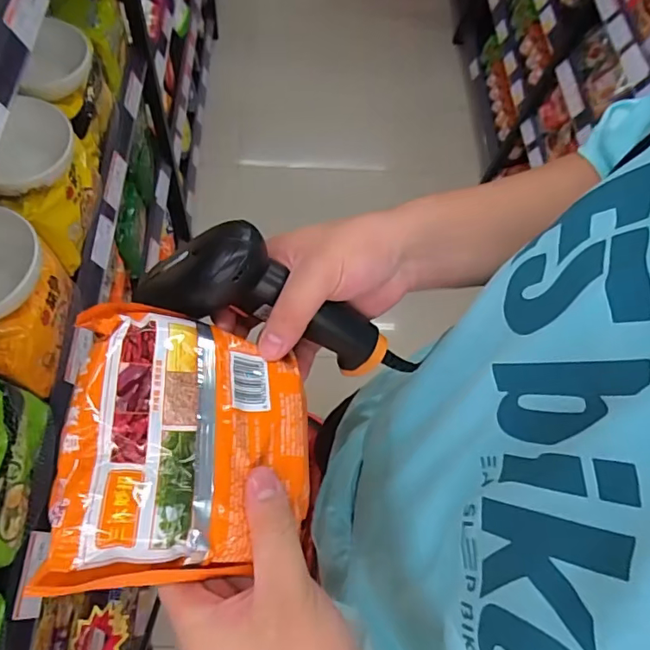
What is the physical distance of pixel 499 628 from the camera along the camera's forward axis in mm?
244

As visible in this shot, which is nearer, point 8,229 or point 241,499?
point 241,499

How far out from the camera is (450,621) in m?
0.294

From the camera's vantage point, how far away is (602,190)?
0.282 m

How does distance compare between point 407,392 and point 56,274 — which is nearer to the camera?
point 407,392

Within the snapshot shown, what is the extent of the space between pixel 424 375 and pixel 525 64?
174.7 cm

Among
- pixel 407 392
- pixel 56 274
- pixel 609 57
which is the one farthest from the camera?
pixel 609 57

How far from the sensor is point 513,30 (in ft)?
6.054

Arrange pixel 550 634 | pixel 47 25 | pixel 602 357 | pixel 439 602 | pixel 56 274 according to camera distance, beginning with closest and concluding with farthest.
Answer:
pixel 550 634 < pixel 602 357 < pixel 439 602 < pixel 56 274 < pixel 47 25

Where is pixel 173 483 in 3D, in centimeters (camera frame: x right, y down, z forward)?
(-7.9, 8.1, 25.3)

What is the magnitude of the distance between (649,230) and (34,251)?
0.640 metres

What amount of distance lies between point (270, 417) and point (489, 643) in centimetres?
15.1

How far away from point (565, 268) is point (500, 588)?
163mm

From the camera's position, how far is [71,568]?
224 mm

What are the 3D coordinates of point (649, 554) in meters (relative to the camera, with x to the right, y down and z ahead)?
(0.116, 0.083, 0.194)

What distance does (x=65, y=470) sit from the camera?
0.807ft

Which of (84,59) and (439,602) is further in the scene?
(84,59)

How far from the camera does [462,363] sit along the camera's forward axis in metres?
0.326

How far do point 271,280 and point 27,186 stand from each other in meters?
0.514

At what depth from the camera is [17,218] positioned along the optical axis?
0.598 metres

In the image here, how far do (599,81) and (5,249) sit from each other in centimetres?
147.9

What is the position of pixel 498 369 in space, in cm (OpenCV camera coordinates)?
(9.7, 2.5, 29.3)

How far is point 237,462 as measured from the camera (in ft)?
0.885
